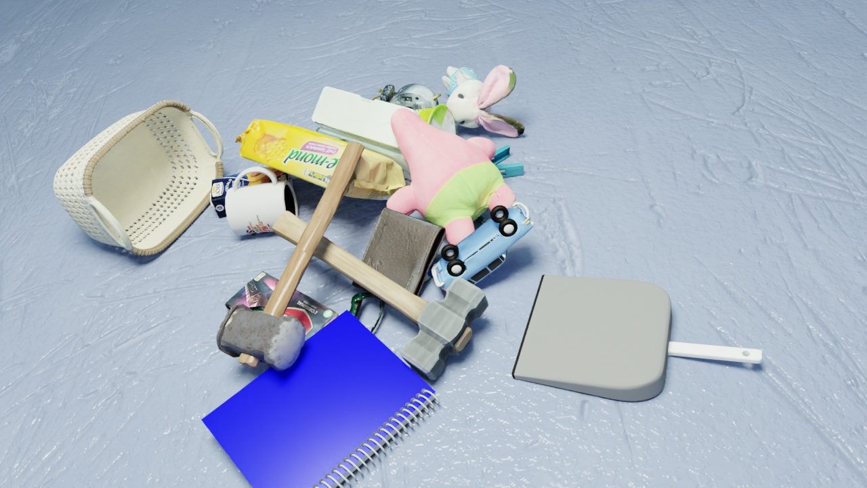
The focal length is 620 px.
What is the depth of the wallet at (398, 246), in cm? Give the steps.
Edges: (424, 220), (397, 283)
Real size ≈ 9.4 cm
Apparent size = sqrt((424 - 397)^2 + (283 - 220)^2) = 69 px
Distance from the camera = focal length * real size / apparent size = 620 * 9.4 / 69 = 84.5 cm
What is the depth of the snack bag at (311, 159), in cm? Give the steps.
Edges: (243, 131), (401, 187)
Real size ≈ 25.9 cm
Apparent size = sqrt((401 - 243)^2 + (187 - 131)^2) = 168 px
Distance from the camera = focal length * real size / apparent size = 620 * 25.9 / 168 = 95.6 cm
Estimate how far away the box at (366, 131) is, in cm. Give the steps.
Edges: (311, 117), (409, 170)
Real size ≈ 18.3 cm
Apparent size = sqrt((409 - 311)^2 + (170 - 117)^2) = 111 px
Distance from the camera = focal length * real size / apparent size = 620 * 18.3 / 111 = 102.2 cm
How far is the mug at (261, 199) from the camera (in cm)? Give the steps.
Edges: (224, 206), (297, 206)
Real size ≈ 11.3 cm
Apparent size = 297 - 224 = 73 px
Distance from the camera = focal length * real size / apparent size = 620 * 11.3 / 73 = 96.0 cm
